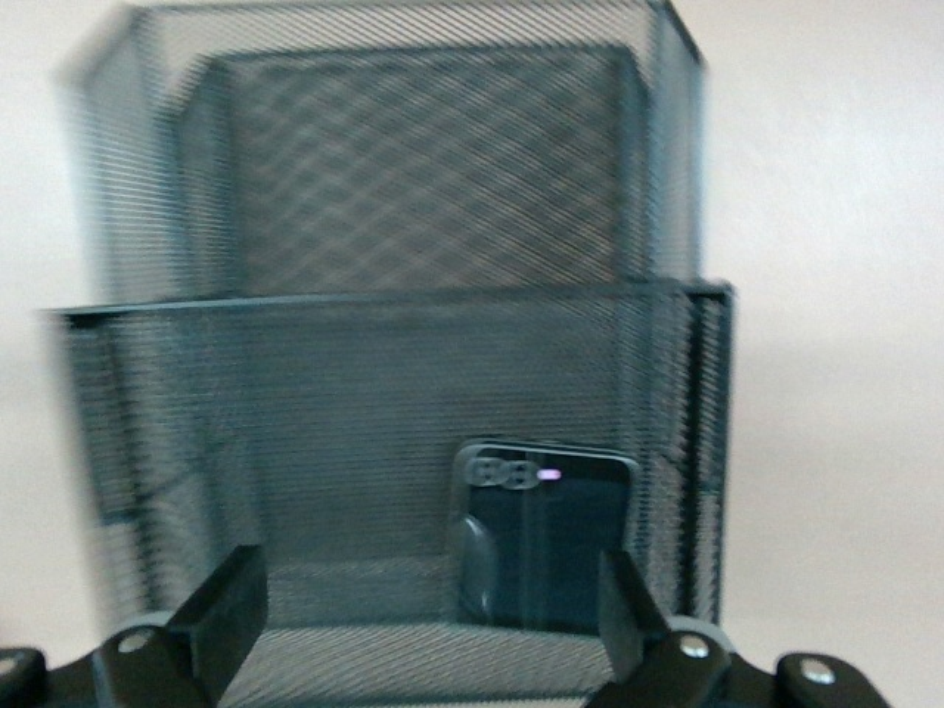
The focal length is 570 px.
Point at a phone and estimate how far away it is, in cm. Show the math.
Location: (546, 505)
Edges: (532, 629), (548, 442)
Apparent size = sqrt((548 - 532)**2 + (629 - 442)**2) = 188 px
Real size ~ 8.2 cm
Distance = focal length * real size / apparent size = 570 * 8.2 / 188 = 24.9 cm
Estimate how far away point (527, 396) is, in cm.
36.6
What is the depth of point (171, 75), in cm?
27.8
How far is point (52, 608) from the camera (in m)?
0.390
